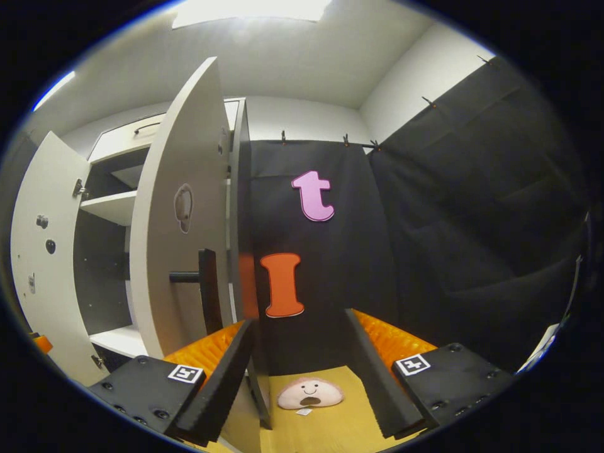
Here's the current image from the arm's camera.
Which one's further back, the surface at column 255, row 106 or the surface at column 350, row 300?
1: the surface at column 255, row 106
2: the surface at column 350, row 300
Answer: 1
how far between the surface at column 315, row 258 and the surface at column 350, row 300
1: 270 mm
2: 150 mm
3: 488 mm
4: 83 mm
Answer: 1
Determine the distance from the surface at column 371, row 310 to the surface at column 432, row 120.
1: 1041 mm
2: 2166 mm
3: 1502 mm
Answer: 1
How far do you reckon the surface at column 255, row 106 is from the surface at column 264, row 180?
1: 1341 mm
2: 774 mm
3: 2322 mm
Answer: 1
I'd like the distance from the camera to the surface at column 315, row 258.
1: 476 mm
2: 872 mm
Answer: 2
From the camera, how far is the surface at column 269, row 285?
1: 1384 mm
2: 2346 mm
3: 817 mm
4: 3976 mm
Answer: 3
